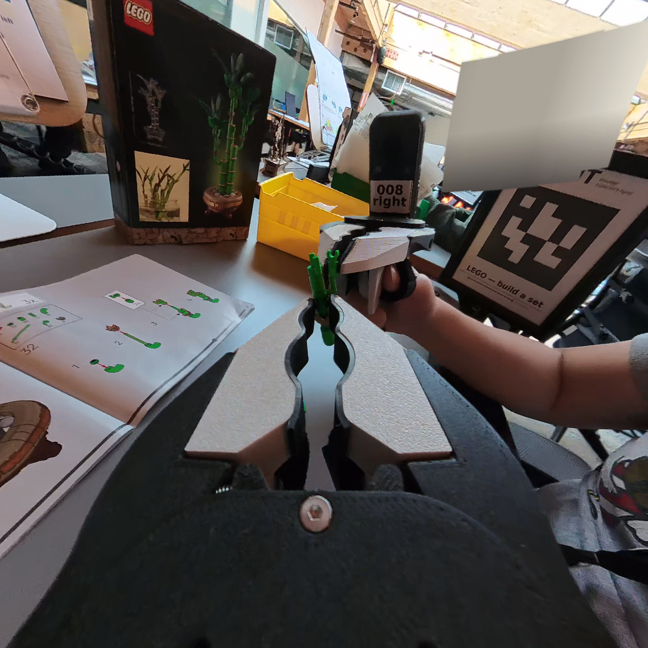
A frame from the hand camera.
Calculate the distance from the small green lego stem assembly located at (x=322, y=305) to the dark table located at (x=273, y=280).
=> around 30.9 cm
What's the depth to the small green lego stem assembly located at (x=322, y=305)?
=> around 14.0 cm
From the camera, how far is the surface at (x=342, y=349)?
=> around 10.2 cm
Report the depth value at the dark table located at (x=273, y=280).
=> around 43.2 cm
